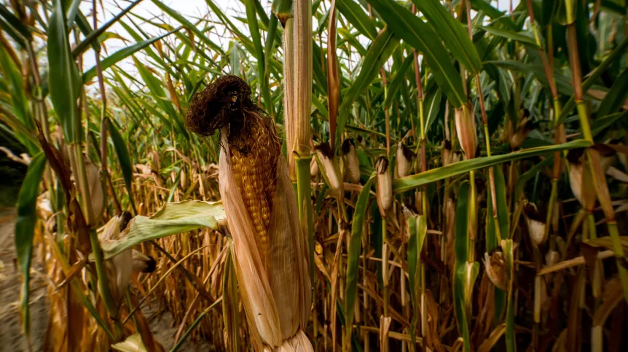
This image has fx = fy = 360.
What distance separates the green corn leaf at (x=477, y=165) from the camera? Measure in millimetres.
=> ~776 millimetres
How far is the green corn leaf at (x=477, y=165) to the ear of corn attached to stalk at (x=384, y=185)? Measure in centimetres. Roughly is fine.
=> ~26 centimetres
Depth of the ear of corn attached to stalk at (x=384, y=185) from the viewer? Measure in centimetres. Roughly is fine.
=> ~97 centimetres
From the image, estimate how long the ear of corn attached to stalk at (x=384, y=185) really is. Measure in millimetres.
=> ~160 millimetres
